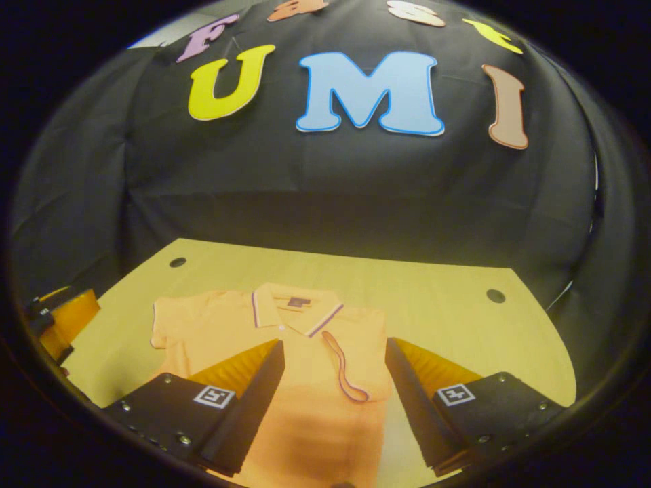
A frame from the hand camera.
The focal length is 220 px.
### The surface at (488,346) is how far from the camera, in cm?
About 26.8 cm

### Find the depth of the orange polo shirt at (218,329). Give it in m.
About 0.327 m

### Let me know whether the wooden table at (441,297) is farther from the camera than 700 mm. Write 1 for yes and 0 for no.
0

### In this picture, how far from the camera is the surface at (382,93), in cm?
About 38.8 cm

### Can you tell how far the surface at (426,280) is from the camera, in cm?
About 47.5 cm

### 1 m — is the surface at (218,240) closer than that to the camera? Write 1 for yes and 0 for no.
1

